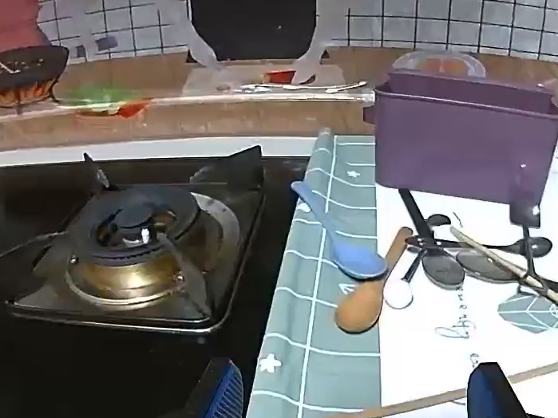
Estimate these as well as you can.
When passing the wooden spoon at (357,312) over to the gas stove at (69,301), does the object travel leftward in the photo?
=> yes
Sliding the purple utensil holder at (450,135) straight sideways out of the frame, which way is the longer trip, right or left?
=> left
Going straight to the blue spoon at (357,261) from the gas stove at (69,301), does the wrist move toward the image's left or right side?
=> right
